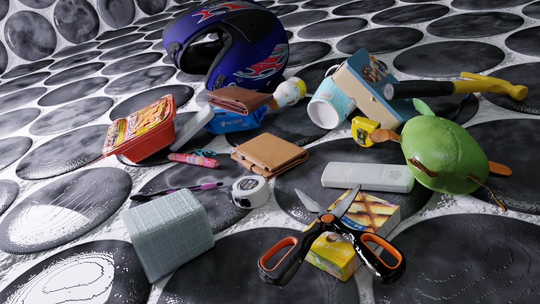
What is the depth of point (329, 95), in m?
0.794
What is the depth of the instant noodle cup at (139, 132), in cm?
90.9
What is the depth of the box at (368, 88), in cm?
77.7
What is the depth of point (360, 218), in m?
0.534
